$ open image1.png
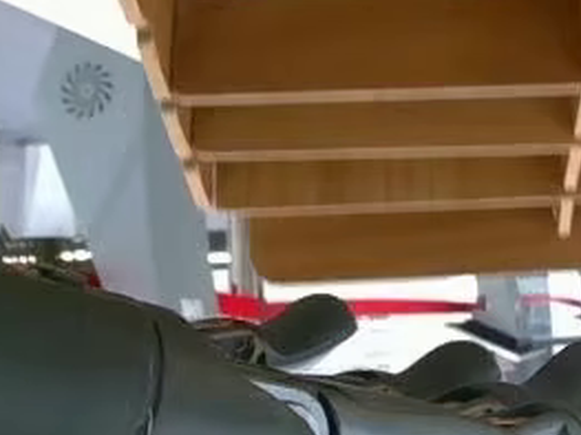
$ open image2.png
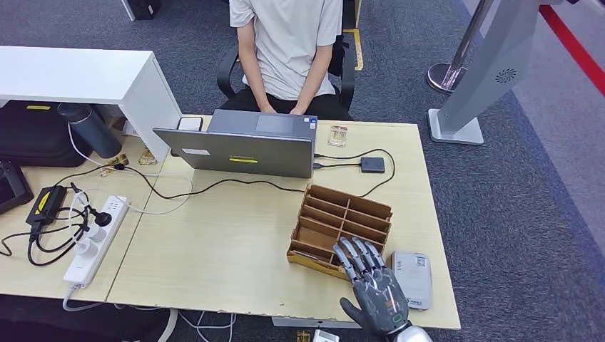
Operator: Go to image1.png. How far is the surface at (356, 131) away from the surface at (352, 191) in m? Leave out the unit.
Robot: 0.031
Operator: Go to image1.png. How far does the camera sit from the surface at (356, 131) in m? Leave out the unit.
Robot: 0.246
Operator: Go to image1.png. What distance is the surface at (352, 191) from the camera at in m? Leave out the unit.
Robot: 0.274
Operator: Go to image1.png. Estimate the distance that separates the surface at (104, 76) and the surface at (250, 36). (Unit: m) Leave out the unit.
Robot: 1.370
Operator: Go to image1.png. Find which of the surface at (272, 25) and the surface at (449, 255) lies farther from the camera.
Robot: surface at (449, 255)
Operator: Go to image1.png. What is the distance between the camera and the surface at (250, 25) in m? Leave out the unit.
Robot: 0.232
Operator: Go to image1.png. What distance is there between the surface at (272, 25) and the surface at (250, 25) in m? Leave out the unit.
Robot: 0.005
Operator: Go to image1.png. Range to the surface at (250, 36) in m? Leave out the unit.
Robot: 0.232
